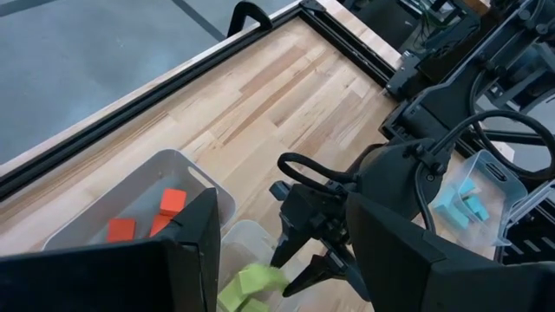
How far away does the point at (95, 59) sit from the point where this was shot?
145.9 centimeters
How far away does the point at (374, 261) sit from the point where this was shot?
8.2 centimeters
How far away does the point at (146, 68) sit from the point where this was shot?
154.3 centimeters
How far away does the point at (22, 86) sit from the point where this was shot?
127.4 centimeters
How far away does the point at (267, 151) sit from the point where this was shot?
54.4 centimeters
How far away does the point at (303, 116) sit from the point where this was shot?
61.4 centimeters
